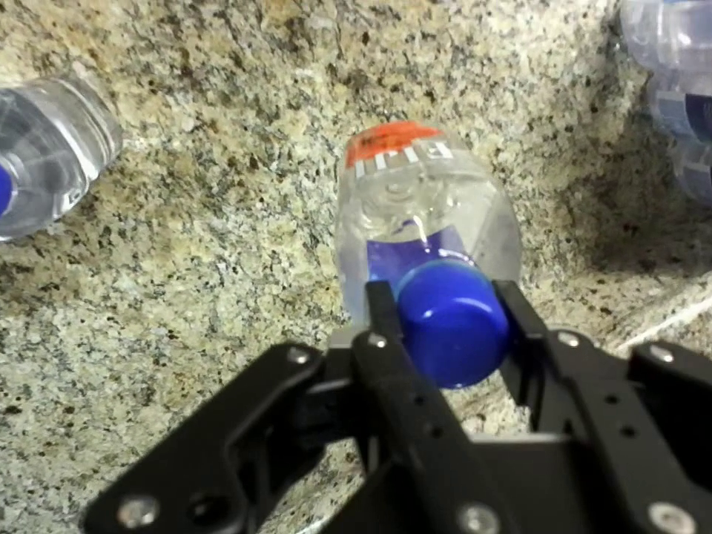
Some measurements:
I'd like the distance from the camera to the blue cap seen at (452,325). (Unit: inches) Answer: 6
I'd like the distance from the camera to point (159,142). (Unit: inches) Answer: 15
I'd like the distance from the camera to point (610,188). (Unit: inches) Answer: 19
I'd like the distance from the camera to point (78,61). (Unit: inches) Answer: 14
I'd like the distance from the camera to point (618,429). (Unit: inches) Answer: 4
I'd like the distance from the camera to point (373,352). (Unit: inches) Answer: 5
